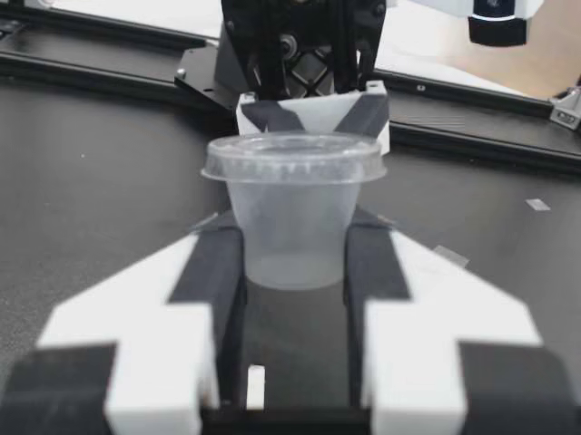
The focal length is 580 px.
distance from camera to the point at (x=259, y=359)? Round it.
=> about 32 centimeters
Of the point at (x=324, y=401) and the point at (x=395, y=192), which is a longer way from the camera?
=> the point at (x=395, y=192)
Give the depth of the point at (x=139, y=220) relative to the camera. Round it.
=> about 41 centimeters
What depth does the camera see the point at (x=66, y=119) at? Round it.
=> about 53 centimeters
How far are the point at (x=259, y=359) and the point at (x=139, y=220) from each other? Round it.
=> about 15 centimeters
